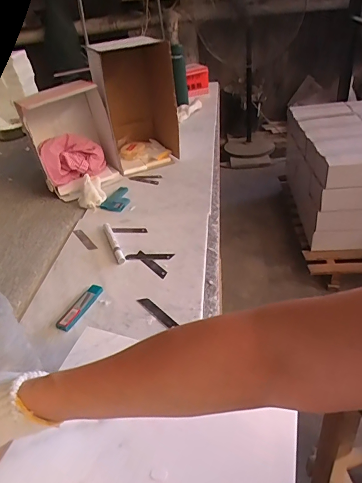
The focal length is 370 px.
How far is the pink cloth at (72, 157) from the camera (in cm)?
101.2
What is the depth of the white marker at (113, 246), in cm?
76.7
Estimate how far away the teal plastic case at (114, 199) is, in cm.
93.0
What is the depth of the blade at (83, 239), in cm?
80.4
